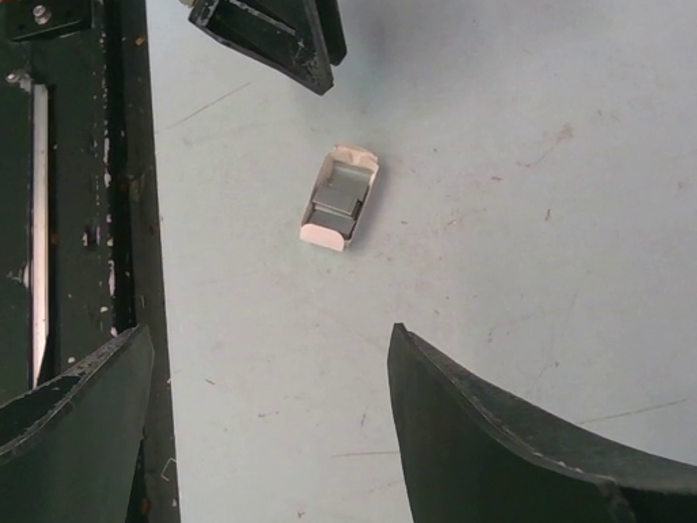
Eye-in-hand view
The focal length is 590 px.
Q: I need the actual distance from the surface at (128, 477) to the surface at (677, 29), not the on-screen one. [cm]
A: about 42.3 cm
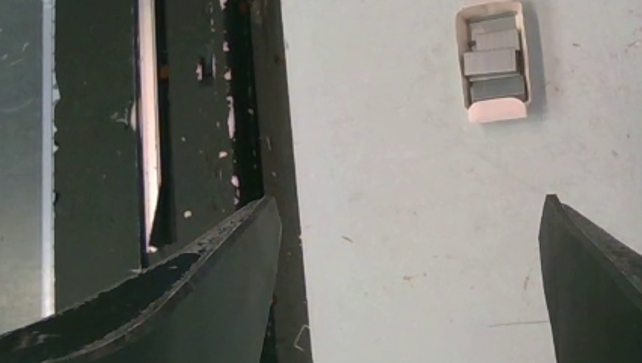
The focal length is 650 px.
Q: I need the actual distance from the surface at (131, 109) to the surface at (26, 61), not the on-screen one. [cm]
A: about 9.0 cm
